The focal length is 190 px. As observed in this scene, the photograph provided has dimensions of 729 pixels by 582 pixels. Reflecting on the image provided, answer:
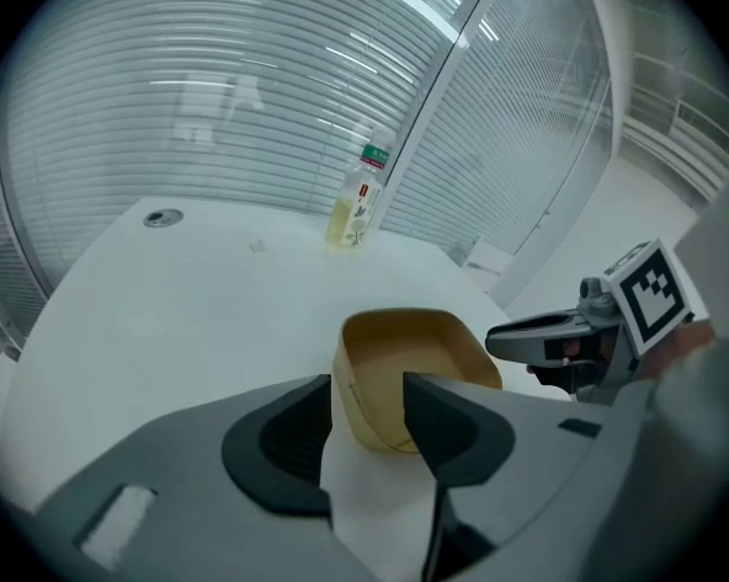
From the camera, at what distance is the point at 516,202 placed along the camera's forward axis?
625 millimetres

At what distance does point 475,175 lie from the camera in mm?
467

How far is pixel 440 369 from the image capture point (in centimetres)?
19.4

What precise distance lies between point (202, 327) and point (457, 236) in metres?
0.733

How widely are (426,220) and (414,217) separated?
52 mm

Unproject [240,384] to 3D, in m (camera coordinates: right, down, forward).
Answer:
(-0.095, 0.072, 0.119)

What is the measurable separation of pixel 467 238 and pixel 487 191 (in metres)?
0.190

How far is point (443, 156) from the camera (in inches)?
15.57

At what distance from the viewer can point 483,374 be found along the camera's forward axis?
0.559 feet

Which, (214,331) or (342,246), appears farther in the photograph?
(342,246)

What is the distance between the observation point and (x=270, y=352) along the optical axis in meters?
0.148

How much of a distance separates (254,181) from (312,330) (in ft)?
1.028

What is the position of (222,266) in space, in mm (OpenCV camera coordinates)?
(-164, -28, 182)

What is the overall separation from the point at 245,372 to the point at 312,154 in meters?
0.370

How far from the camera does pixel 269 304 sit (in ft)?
0.592

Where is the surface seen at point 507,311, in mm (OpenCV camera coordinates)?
(1031, 157, 1143)

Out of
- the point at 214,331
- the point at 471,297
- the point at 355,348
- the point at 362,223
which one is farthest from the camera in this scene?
the point at 471,297

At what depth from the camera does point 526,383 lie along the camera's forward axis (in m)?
0.259

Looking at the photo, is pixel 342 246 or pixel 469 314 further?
pixel 469 314

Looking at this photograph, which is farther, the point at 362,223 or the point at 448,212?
the point at 448,212

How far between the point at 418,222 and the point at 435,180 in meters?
0.129

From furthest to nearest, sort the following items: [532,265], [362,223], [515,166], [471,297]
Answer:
[532,265] → [515,166] → [471,297] → [362,223]

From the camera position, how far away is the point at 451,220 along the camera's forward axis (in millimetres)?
565
